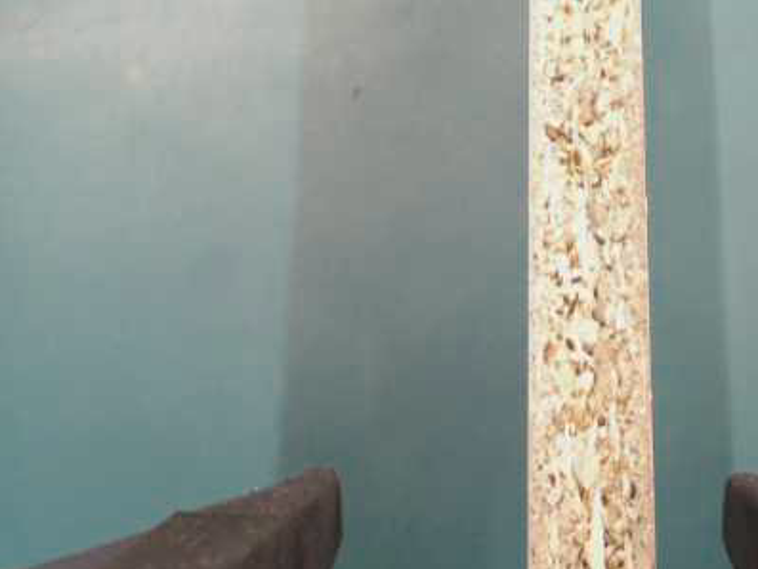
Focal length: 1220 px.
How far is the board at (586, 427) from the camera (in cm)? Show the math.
Actual size ≈ 1.5 cm
Opposite edges: (527, 427), (652, 427)
Apparent size = 652 - 527 = 125 px
Distance from the camera = focal length × actual size / apparent size = 1220 × 1.5 / 125 = 14.6 cm
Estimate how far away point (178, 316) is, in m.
0.203
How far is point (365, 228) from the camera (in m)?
0.208
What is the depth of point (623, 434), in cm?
14.4
